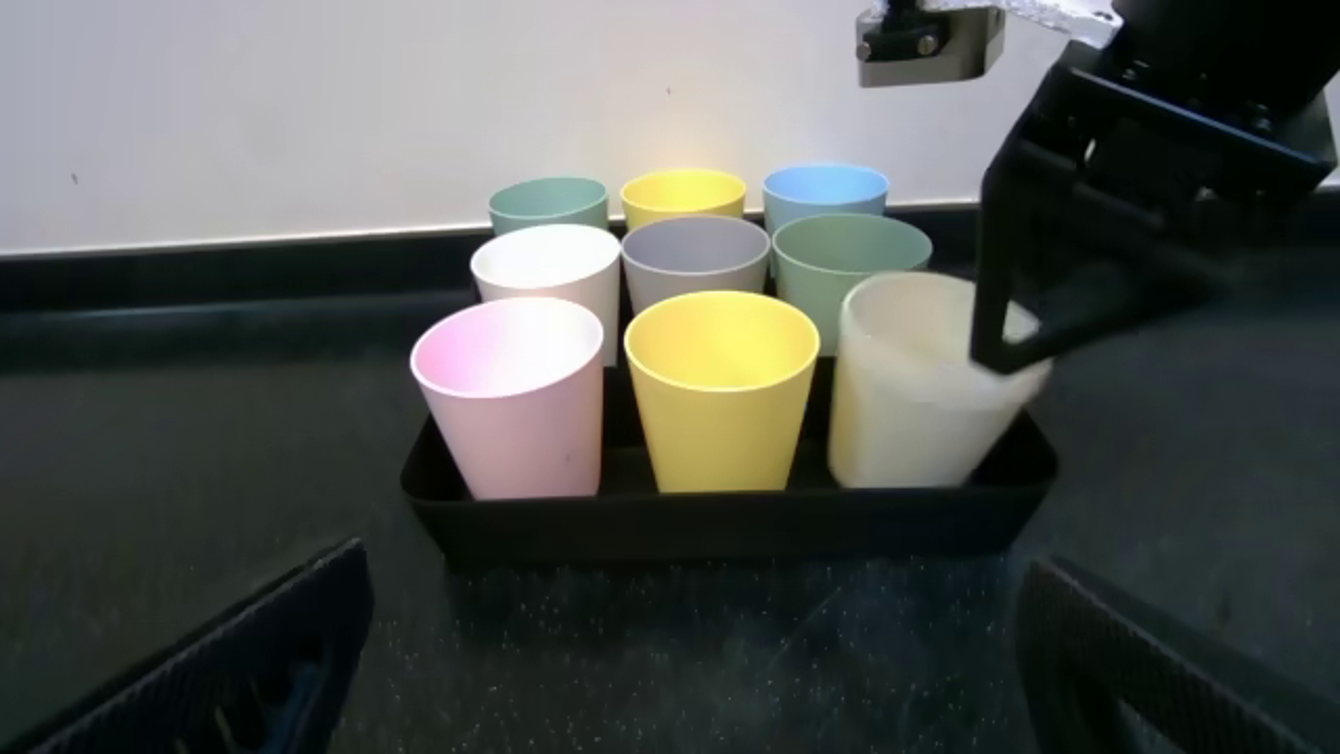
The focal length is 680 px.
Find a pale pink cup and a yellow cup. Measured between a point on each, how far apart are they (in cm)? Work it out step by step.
Pale pink cup: at (505, 359), depth ≈ 30.3 cm
Yellow cup: at (723, 344), depth ≈ 30.3 cm
Difference in the image plane ≈ 9.7 cm
Depth difference = 30.3 - 30.3 = 0.0 cm
Straight-line distance = sqrt(difference in the image plane^2 + depth difference^2) = sqrt(9.7^2 + 0.0^2) = 9.7 cm
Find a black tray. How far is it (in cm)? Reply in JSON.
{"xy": [631, 524], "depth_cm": 27.0}
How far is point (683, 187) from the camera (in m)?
0.43
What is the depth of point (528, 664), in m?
0.25
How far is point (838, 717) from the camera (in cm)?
22.4
